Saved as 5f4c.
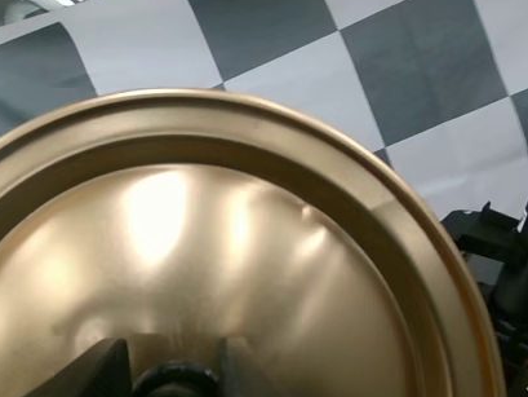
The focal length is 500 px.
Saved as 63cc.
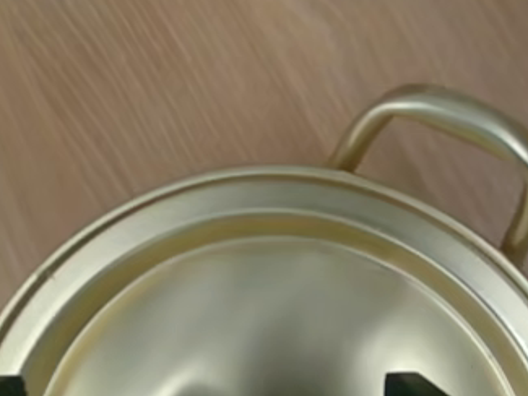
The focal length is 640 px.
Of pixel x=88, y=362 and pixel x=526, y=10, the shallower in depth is pixel x=88, y=362.
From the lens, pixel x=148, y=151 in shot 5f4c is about 14.7 cm away.
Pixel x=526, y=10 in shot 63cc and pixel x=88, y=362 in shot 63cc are 20.5 cm apart.
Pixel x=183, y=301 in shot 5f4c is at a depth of 14.1 cm.
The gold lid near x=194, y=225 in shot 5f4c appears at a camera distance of 14.7 cm.
